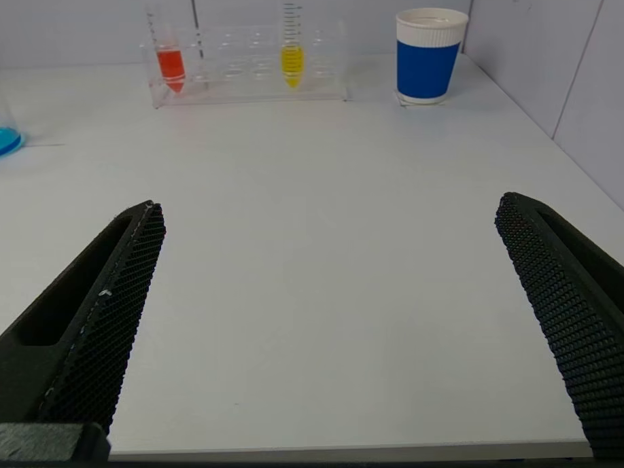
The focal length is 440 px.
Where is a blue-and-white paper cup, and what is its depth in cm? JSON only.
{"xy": [430, 27], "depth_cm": 45.4}
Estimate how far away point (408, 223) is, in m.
0.344
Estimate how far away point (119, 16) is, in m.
0.638
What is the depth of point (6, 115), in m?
0.454
